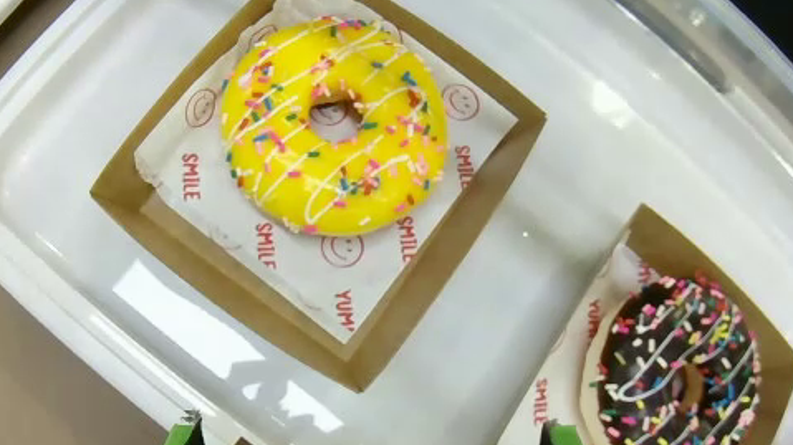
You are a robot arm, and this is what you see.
1. Would it be false to say the yellow donut seen at (322, 186) is to the right of the sprinkled donut seen at (677, 341) from the camera's view?
yes
2. Imagine looking back at the camera from the far side of the scene. Would the yellow donut seen at (322, 186) be on your left or right compared to the sprinkled donut seen at (677, 341)?
right
